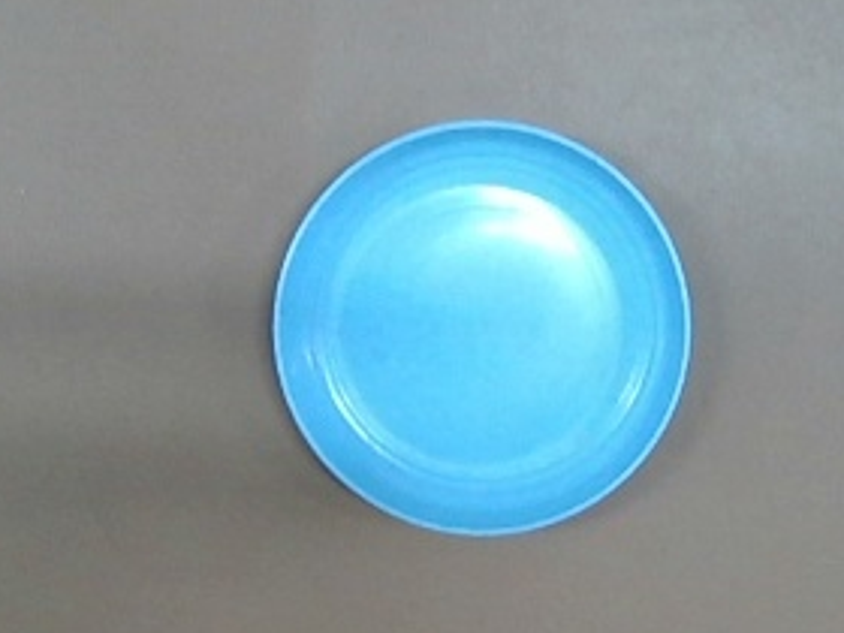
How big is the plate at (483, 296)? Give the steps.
Actual size ≈ 19.8 cm
Opposite edges: (482, 122), (482, 535)
Size in pixels = 535 - 122 = 413 px
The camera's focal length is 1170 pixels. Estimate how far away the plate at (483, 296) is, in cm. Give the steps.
Distance = focal length · actual size / size in pixels = 1170 · 19.8 / 413 = 56.1 cm
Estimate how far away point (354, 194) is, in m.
0.551
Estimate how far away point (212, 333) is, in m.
0.576
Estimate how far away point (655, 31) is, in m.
0.557
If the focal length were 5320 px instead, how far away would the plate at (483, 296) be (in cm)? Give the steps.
Distance = focal length · actual size / size in pixels = 5320 · 19.8 / 413 = 255.1 cm
